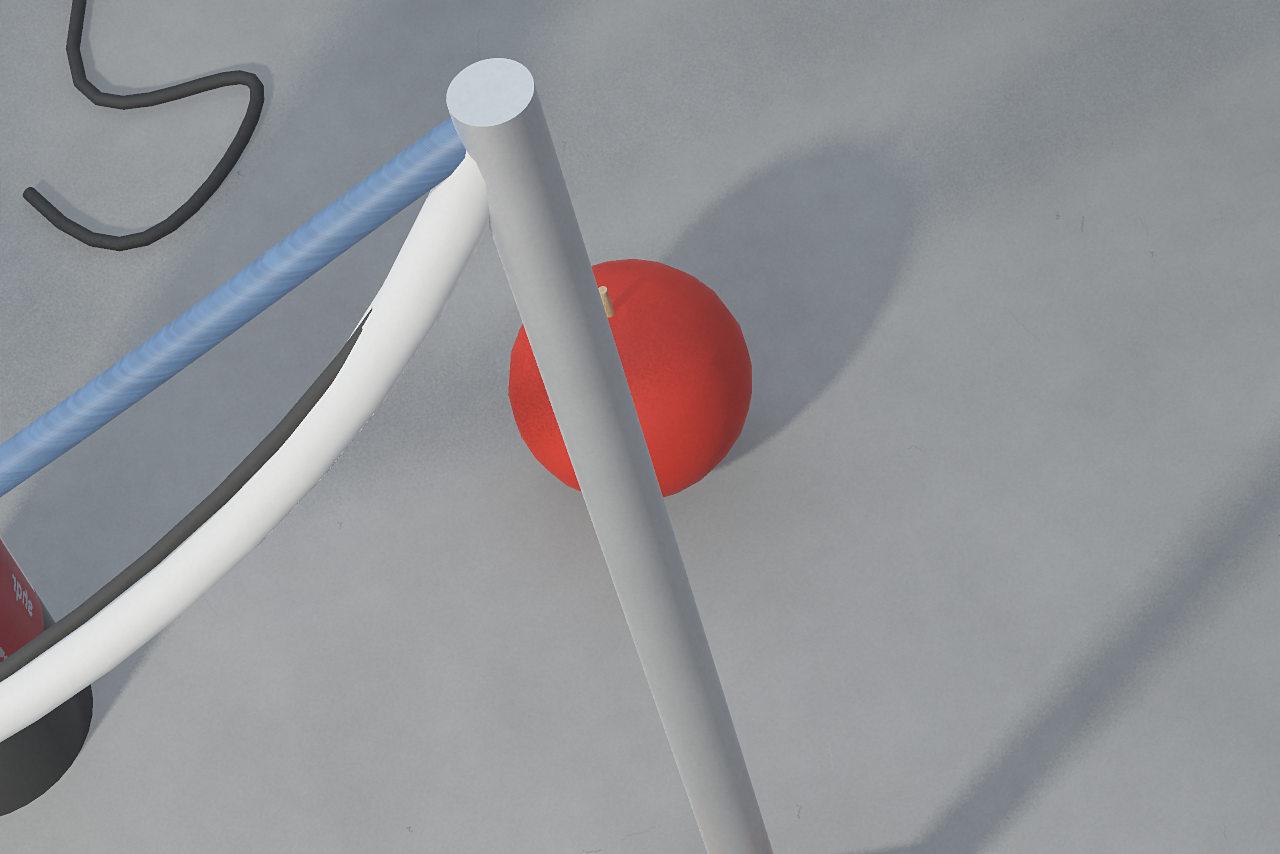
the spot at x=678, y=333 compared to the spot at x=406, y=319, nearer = spot at x=406, y=319
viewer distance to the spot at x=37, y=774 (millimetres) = 798
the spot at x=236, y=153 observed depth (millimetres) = 920
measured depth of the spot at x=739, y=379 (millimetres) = 796
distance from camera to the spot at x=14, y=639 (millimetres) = 768
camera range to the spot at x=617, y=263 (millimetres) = 803
